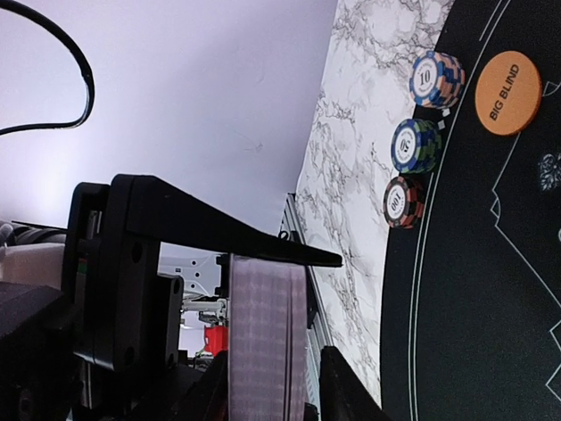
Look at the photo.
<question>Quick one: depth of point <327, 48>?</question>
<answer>50.9 centimeters</answer>
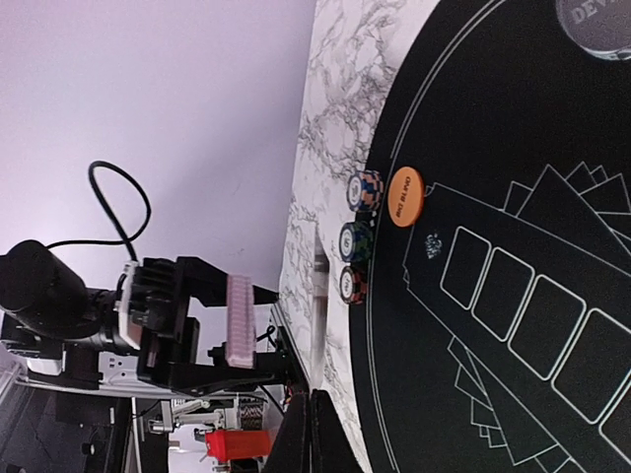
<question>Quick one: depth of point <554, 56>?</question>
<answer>12.6 centimeters</answer>
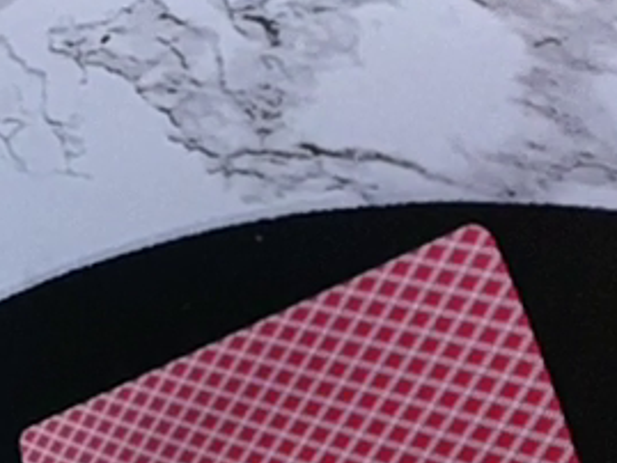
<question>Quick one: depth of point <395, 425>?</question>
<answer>10.7 centimeters</answer>
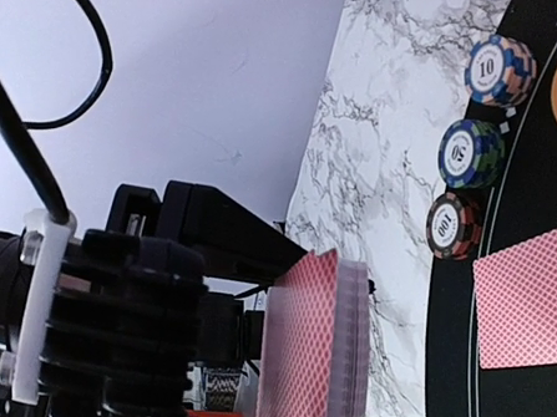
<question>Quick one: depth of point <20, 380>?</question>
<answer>6.4 centimeters</answer>
